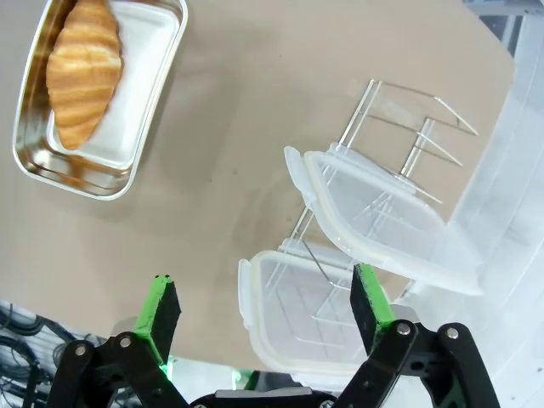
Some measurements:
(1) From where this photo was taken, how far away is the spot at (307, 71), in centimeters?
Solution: 28.1
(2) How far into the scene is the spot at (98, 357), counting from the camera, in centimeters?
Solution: 8.4
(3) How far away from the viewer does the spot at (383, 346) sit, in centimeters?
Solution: 8.5
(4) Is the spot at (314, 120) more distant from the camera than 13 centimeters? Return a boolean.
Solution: true
